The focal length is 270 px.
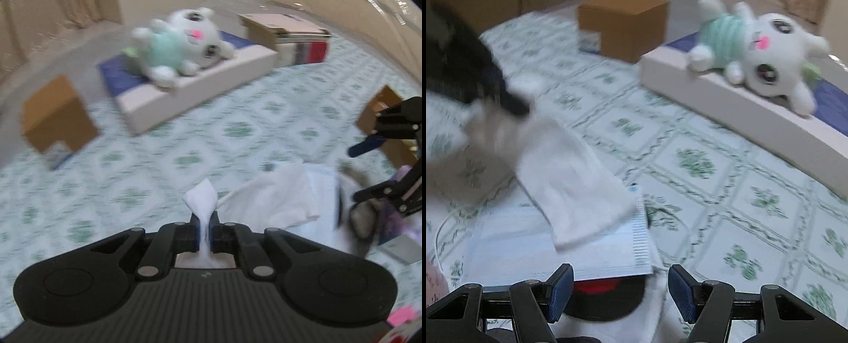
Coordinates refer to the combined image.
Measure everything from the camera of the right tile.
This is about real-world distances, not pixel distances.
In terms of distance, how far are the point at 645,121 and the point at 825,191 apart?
0.259 m

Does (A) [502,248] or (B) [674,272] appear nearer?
(B) [674,272]

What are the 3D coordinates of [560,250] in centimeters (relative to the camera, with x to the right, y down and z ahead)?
(-6.4, 6.5, 21.6)

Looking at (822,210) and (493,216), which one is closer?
(493,216)

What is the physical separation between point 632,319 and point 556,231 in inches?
3.83

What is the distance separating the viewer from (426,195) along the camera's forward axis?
25.1 cm

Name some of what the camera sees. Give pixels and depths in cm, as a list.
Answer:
- face mask (548, 247): 22.5 cm

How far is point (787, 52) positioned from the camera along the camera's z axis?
0.278 meters

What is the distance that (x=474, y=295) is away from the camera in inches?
2.77

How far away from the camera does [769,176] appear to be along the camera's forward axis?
308 mm

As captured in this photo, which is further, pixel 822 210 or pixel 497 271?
pixel 822 210

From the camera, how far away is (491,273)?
8.12 inches

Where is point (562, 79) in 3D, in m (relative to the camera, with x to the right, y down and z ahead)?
(-0.119, -0.154, 0.422)

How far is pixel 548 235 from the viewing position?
23.6 centimetres

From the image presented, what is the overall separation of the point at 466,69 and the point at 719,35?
11.75 inches

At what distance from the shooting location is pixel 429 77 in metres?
0.129

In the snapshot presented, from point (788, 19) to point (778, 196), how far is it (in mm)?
234

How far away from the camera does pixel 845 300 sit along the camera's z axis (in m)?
0.201
